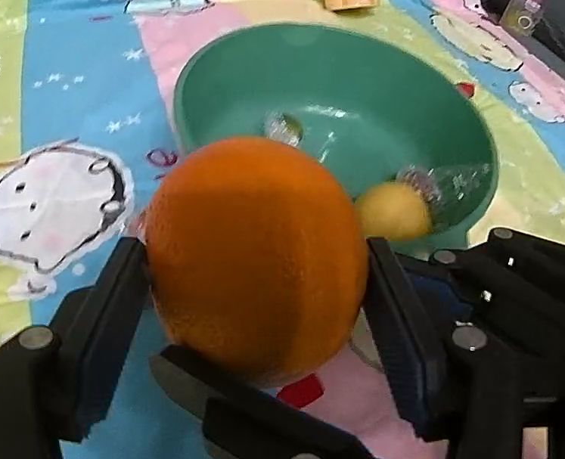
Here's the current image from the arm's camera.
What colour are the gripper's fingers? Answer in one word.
Black

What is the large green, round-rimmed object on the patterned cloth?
It is a green bowl.

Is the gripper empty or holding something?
Holding something

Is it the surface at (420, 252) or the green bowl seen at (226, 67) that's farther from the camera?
The green bowl seen at (226, 67)

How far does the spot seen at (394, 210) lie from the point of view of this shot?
26.7 cm

